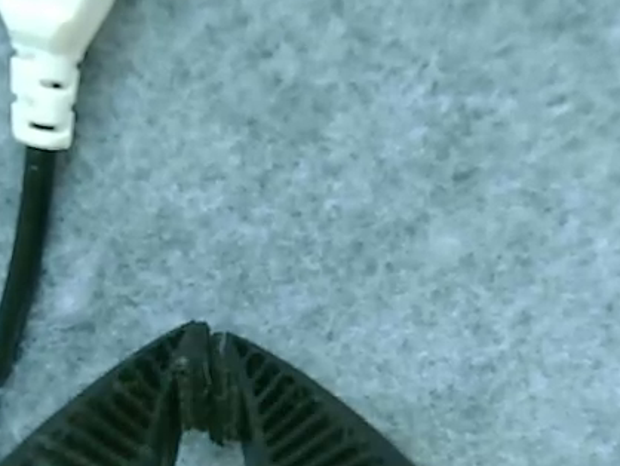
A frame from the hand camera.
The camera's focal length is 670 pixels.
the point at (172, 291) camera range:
12.5 centimeters.
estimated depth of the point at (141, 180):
12.0 centimeters.
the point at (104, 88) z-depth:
11.7 centimeters.
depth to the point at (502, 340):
12.5 centimeters.
